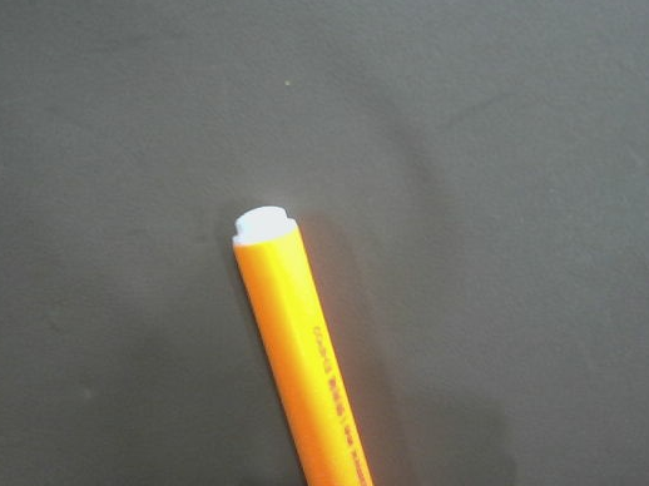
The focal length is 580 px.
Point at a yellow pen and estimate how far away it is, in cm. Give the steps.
Location: (267, 242)
Opposite edges: (271, 364), (332, 347)
Span in the image = sqrt((332 - 271)^2 + (364 - 347)^2) = 63 px
Physical span ≈ 1.5 cm
Depth = focal length * physical span / span in the image = 580 * 1.5 / 63 = 13.8 cm
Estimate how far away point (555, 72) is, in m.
0.14
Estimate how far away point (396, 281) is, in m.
0.15
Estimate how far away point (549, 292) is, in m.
0.15
